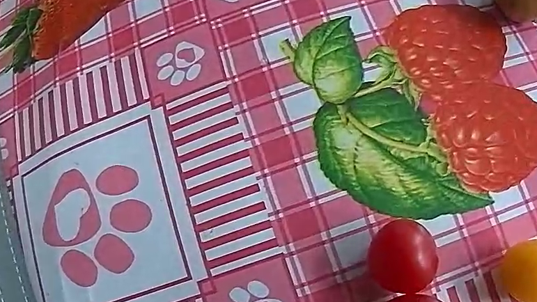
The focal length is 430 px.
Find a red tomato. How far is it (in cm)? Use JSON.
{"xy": [403, 259], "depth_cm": 12.0}
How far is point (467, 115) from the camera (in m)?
0.144
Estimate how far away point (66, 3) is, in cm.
15.9
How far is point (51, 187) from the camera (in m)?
0.144
